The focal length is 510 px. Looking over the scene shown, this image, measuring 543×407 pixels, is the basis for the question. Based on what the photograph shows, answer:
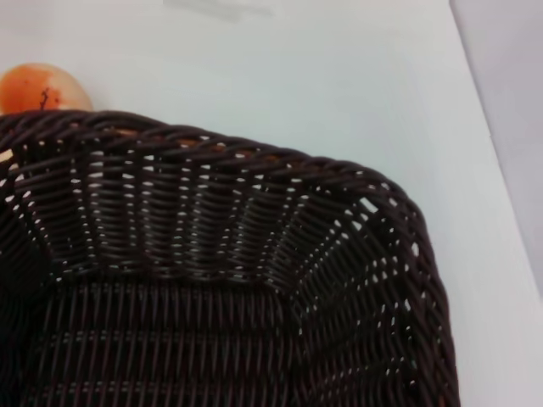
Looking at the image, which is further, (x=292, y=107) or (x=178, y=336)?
(x=292, y=107)

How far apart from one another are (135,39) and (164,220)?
188mm

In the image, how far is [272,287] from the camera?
28.7 centimetres

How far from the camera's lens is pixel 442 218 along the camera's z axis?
35.2 centimetres

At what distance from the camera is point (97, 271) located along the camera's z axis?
26.9cm

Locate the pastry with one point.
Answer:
(38, 84)

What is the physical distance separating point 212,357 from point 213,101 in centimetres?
17.9

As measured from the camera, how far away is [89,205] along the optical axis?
9.11 inches

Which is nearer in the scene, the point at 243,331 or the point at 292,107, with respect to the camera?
the point at 243,331

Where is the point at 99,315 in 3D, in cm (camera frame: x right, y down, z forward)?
(-8.9, 5.6, 25.8)

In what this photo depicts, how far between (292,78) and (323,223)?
179 mm

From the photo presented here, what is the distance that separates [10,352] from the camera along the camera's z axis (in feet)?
0.77

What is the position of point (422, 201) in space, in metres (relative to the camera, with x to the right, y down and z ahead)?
(0.100, -0.002, 0.356)

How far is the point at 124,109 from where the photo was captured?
1.110 feet

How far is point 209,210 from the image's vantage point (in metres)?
0.24

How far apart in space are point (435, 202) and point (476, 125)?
9.0cm

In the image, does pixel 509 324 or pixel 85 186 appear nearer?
pixel 85 186

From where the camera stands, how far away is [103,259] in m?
0.26
